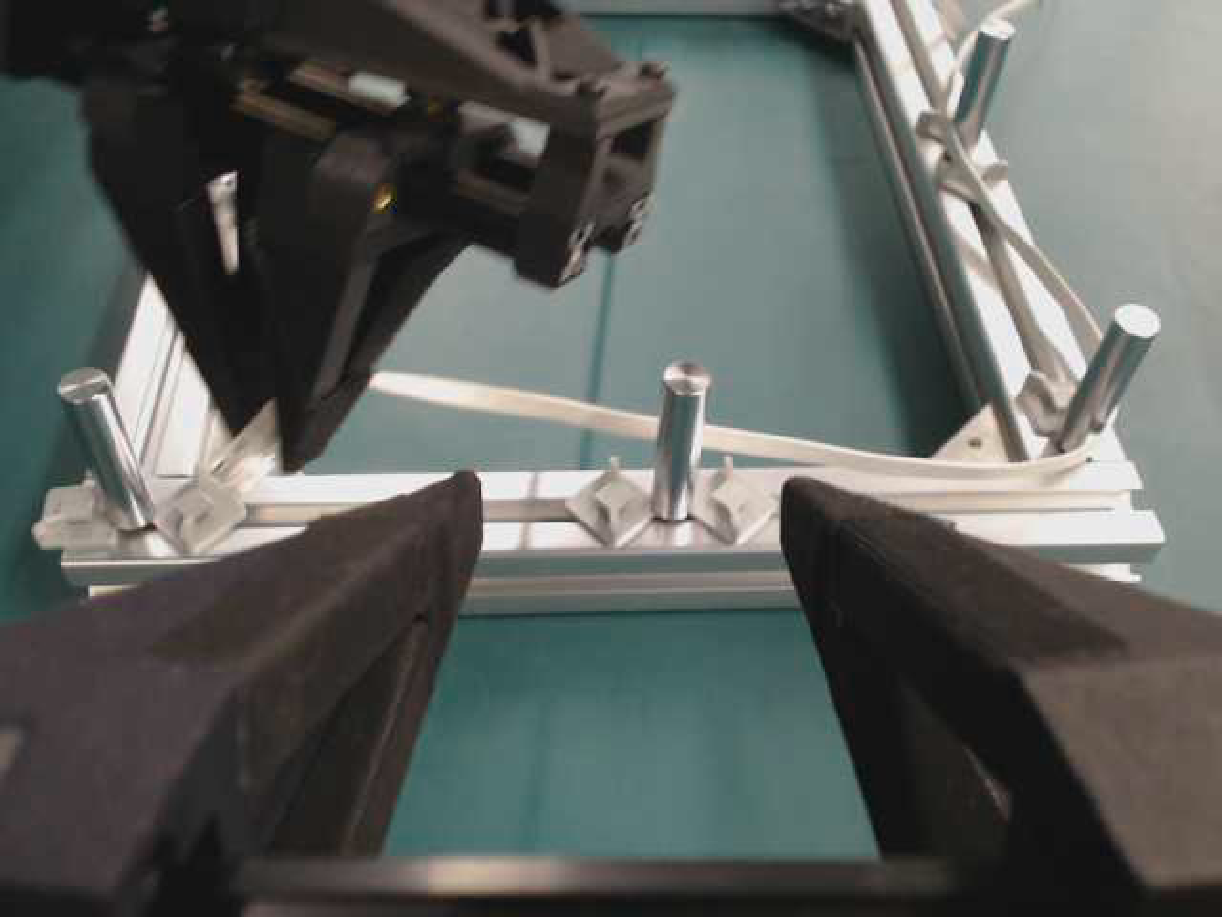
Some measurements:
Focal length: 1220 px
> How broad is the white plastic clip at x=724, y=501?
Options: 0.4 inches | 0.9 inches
0.9 inches
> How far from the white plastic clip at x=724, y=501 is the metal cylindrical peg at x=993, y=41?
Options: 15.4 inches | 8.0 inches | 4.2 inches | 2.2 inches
8.0 inches
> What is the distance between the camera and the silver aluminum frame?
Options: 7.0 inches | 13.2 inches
13.2 inches
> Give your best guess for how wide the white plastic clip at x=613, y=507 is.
0.8 inches
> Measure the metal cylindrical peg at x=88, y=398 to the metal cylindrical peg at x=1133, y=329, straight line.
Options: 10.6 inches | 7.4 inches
10.6 inches
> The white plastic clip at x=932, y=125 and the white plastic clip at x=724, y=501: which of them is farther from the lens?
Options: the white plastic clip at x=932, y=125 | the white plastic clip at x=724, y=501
the white plastic clip at x=932, y=125
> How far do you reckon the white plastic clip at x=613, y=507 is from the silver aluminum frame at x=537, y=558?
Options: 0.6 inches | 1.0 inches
1.0 inches
